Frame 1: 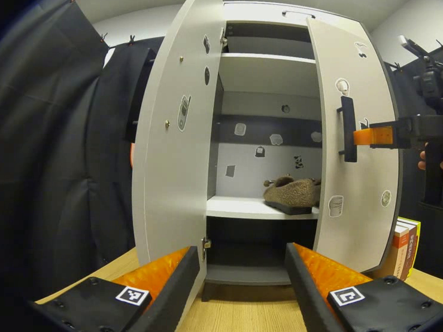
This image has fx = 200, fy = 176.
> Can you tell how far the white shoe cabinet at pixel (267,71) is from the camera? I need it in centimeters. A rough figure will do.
50 cm
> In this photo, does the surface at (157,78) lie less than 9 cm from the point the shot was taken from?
Nope
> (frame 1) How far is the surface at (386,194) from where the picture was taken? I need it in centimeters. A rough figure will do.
33 cm
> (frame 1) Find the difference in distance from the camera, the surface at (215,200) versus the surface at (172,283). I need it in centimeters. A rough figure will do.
46 cm
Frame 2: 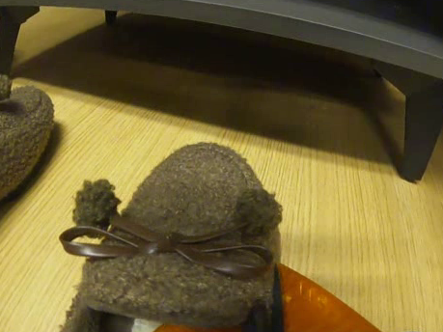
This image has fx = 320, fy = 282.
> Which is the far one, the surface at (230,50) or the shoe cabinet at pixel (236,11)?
The surface at (230,50)
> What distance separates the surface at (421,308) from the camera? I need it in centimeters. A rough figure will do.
16 cm
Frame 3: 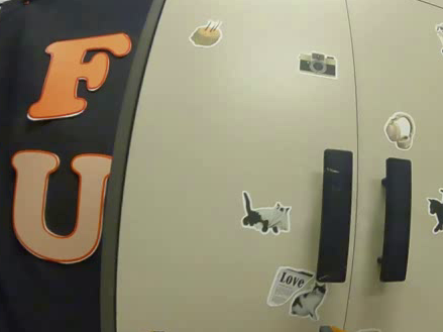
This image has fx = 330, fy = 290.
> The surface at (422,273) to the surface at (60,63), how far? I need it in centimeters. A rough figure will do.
103 cm
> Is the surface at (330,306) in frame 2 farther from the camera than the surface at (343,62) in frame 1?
Nope
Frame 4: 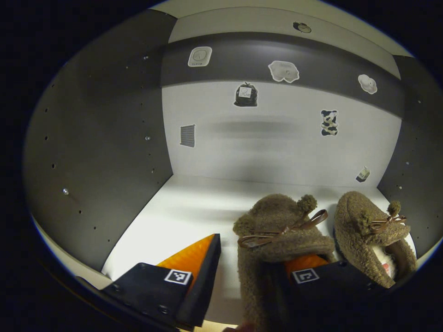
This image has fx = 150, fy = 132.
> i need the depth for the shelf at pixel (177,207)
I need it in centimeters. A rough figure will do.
21 cm
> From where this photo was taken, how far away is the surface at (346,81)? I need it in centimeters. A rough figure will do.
13 cm
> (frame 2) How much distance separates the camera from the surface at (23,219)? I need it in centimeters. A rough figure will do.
19 cm
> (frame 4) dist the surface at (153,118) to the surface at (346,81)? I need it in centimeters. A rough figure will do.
32 cm
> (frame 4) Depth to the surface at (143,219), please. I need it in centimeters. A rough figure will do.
19 cm
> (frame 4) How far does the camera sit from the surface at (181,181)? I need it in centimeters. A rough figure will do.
28 cm
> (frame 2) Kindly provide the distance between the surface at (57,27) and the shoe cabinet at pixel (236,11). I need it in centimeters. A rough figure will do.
44 cm
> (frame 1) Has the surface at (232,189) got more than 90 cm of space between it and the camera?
Nope
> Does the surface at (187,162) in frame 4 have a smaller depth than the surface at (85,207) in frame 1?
Yep
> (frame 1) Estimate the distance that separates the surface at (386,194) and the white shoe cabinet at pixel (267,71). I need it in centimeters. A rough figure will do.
51 cm
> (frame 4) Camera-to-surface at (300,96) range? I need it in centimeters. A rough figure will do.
17 cm
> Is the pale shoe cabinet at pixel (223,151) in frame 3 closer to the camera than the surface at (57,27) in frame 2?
Yep
